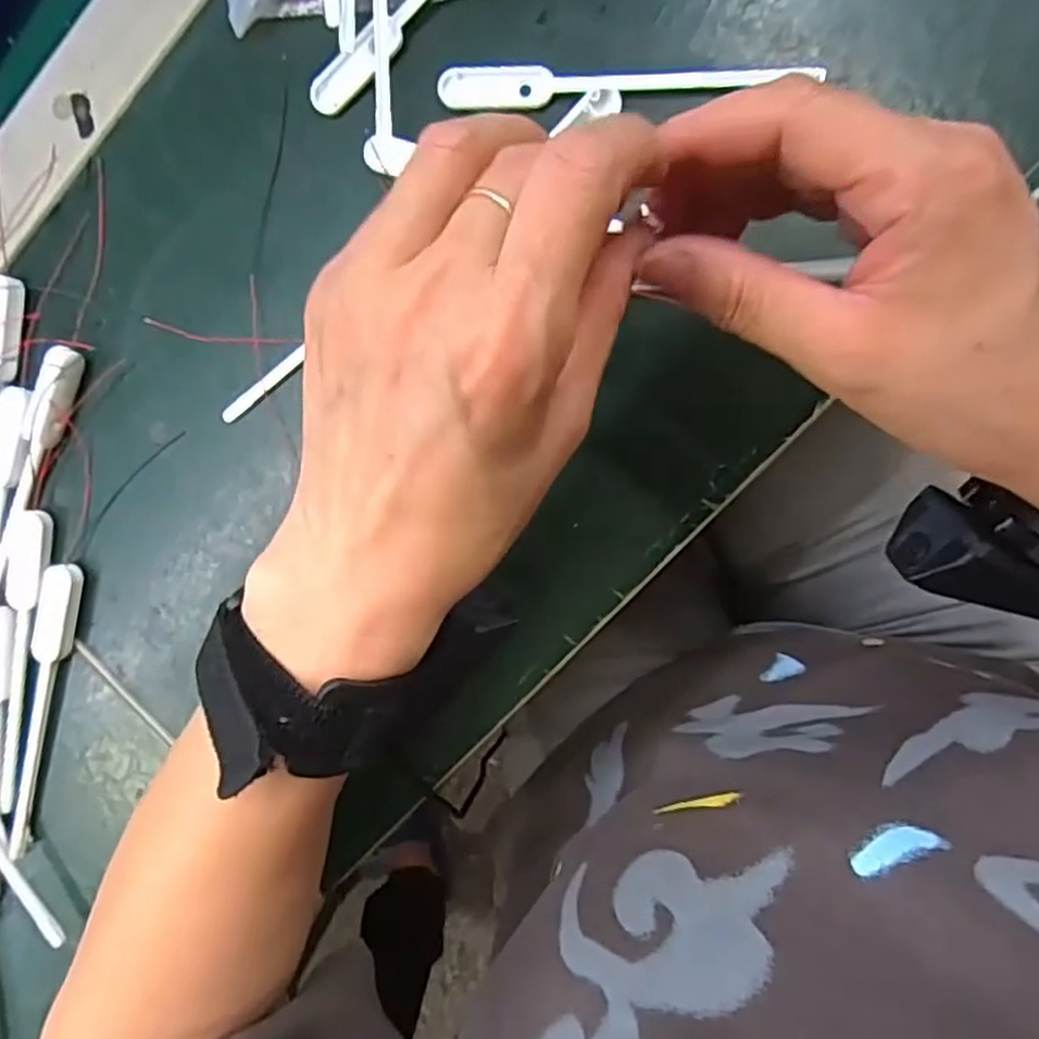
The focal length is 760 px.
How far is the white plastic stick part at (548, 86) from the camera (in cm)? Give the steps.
Edge pixels: (438, 81), (823, 81)
Actual size: about 14.8 cm
Size in pixels = 823 - 438 = 385 px
Depth = focal length * actual size / size in pixels = 760 * 14.8 / 385 = 29.2 cm
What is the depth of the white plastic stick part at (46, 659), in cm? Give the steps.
Edge pixels: (67, 564), (9, 854)
Actual size: about 13.7 cm
Size in pixels = sqrt((67 - 9)^2 + (854 - 564)^2) = 296 px
Depth = focal length * actual size / size in pixels = 760 * 13.7 / 296 = 35.2 cm
